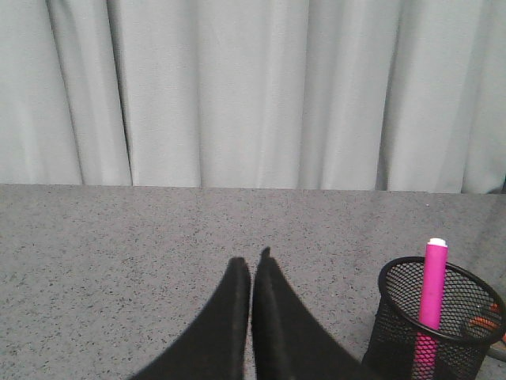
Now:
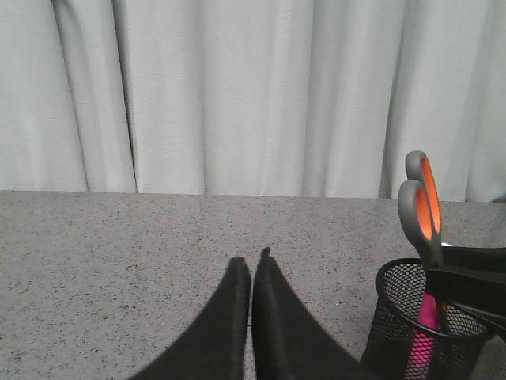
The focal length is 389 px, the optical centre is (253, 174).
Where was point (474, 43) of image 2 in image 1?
[471, 33]
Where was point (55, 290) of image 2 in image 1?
[50, 284]
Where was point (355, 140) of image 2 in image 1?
[351, 132]
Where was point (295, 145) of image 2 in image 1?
[291, 137]
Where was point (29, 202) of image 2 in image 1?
[24, 195]
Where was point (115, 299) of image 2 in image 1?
[110, 292]
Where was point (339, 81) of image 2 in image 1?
[335, 73]
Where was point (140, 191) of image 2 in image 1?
[135, 183]
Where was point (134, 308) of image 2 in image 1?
[130, 301]
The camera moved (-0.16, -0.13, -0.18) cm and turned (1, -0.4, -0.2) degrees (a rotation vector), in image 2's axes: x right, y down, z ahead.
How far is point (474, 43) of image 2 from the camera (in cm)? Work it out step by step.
Same point in image 1: (471, 33)
Lens distortion: small
Without the rotation = (471, 33) rotated by (-1, 0.4, 0.2) degrees = (474, 41)
Parallax in y = 41 − 43 = -2 px, too small to triangulate
Depth ≈ 55.1 cm
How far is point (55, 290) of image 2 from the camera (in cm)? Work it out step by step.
Same point in image 1: (50, 284)
Lens distortion: small
Without the rotation = (50, 284) rotated by (-1, 0.4, 0.2) degrees = (52, 290)
Parallax in x = 52 − 55 = -3 px, too small to triangulate
Depth ≈ 40.6 cm
